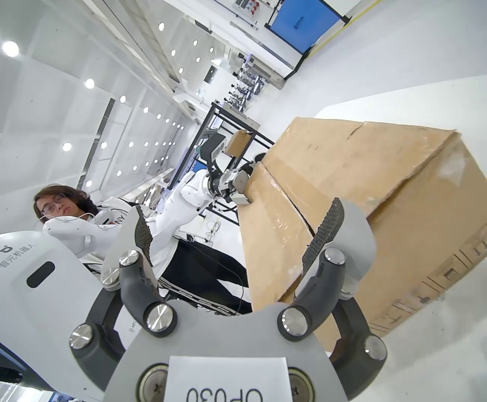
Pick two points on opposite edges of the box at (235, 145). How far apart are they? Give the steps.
Physical size ≈ 25.2 cm
Edge pixels: (229, 156), (246, 130)
Size in the image = sqrt((246 - 229)^2 + (156 - 130)^2) = 31 px
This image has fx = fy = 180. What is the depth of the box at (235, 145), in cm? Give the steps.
Distance from the camera = focal length * physical size / size in the image = 180 * 25.2 / 31 = 146.3 cm
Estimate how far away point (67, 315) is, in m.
0.34
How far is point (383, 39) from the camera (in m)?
1.50
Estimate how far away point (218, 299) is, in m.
0.94
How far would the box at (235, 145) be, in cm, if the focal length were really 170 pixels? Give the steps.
Distance from the camera = focal length * physical size / size in the image = 170 * 25.2 / 31 = 138.2 cm
